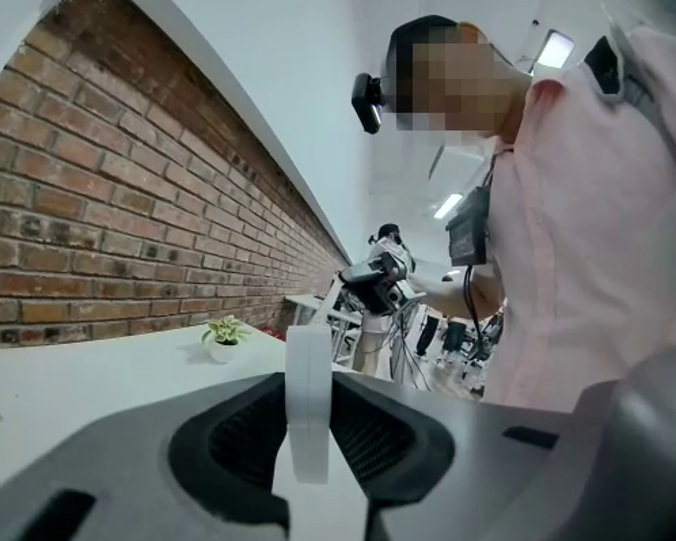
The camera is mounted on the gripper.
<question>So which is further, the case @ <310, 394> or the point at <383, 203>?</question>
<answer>The point at <383, 203>.</answer>
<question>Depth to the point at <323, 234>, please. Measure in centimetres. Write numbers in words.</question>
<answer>Two hundred twelve centimetres.</answer>
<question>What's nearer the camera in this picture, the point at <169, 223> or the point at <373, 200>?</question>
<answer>The point at <169, 223>.</answer>
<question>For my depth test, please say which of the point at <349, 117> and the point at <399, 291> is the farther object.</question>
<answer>The point at <349, 117>.</answer>
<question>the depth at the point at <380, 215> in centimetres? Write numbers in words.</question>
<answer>Four hundred eighty-six centimetres.</answer>
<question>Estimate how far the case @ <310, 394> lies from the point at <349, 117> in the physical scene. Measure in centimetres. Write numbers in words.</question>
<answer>One hundred eighty-four centimetres.</answer>
